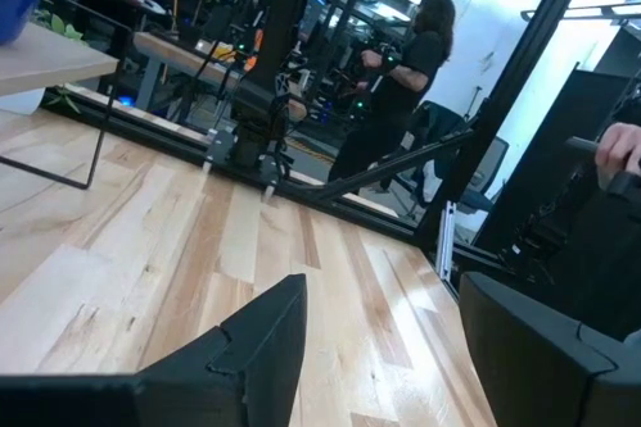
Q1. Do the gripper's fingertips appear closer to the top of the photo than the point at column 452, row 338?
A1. Yes.

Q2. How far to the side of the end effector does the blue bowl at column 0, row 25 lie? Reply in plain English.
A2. 0.247 meters left, roughly.

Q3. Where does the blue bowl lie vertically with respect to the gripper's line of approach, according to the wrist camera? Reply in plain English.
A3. I'd say 0.086 meters up.

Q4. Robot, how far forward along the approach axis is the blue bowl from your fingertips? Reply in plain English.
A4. Around 0.210 meters forward.

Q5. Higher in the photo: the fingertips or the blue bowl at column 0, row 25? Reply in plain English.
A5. The blue bowl at column 0, row 25 is higher in the photo.

